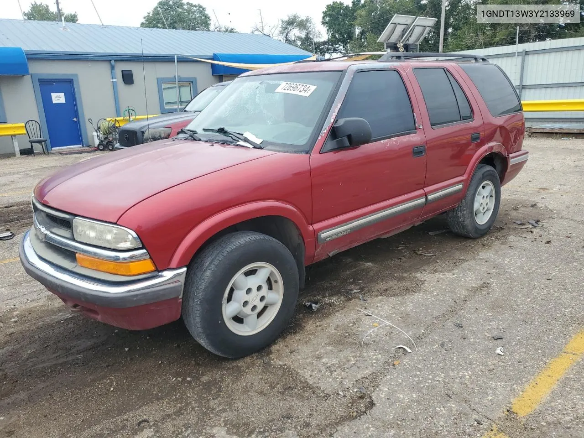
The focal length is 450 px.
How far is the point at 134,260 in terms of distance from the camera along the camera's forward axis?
245 cm

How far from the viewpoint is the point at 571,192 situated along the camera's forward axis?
686 centimetres

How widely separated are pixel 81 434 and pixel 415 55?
4229mm

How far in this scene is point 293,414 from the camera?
246 cm

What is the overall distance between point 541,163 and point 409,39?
420cm

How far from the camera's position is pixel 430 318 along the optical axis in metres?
3.38

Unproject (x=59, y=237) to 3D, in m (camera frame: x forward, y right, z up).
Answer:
(2.76, -1.42, -0.12)

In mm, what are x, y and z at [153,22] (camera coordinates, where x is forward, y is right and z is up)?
(58938, -18127, 25688)

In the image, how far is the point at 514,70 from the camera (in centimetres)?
1617

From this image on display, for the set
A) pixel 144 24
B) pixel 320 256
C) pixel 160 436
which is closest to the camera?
pixel 160 436

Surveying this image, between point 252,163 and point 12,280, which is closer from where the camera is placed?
point 252,163

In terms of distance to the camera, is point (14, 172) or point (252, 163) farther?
point (14, 172)

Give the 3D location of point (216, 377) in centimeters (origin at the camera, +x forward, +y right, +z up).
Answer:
(280, -47, -98)

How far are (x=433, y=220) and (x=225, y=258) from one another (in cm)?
390

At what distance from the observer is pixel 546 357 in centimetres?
286

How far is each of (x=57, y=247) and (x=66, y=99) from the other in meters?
15.6

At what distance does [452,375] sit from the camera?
2723 mm

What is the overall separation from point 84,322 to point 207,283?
1.54 meters

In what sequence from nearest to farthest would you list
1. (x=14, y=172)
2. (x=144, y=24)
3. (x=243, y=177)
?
(x=243, y=177), (x=14, y=172), (x=144, y=24)

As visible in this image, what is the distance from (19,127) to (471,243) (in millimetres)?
14498

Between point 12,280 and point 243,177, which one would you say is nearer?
point 243,177

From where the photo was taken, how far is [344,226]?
137 inches

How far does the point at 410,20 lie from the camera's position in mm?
10531
